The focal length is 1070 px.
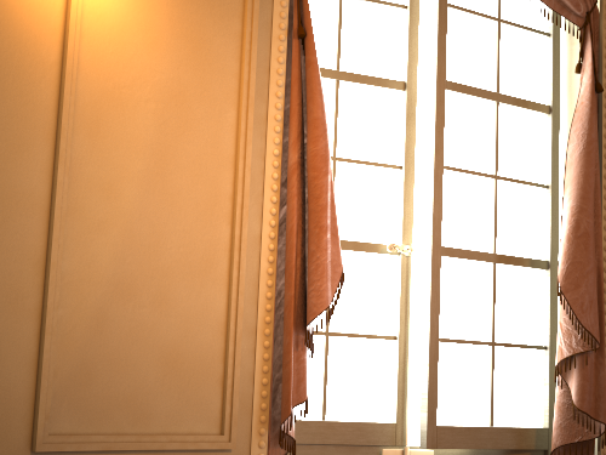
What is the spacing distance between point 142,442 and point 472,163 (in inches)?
66.6

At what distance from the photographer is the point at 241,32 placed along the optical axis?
346 centimetres

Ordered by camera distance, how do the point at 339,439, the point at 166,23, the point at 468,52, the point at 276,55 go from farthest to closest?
the point at 468,52, the point at 339,439, the point at 276,55, the point at 166,23

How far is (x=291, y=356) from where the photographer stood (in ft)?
11.0

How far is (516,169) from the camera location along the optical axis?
418cm

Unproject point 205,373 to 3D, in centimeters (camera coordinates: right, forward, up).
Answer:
(-30, 327, -44)

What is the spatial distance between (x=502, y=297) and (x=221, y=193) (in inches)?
50.7

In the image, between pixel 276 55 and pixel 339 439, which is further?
pixel 339 439

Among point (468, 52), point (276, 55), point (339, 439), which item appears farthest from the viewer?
point (468, 52)

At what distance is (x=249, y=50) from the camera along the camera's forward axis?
345 centimetres

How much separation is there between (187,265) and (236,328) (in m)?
0.26

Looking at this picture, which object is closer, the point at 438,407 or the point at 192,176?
the point at 192,176

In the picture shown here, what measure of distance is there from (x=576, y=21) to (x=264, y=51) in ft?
4.42

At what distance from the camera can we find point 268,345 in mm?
3412

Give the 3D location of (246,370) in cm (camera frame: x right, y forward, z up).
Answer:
(-18, 337, -45)

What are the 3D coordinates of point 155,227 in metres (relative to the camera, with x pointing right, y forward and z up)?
(-0.44, 3.19, 0.00)

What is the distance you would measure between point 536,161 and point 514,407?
3.13ft

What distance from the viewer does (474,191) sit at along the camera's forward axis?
13.3ft

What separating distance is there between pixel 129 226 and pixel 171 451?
678 mm

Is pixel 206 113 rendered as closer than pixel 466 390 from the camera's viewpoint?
Yes

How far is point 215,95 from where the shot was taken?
11.1 feet

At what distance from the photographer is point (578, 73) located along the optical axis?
4.12 metres

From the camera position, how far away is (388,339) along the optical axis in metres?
3.91
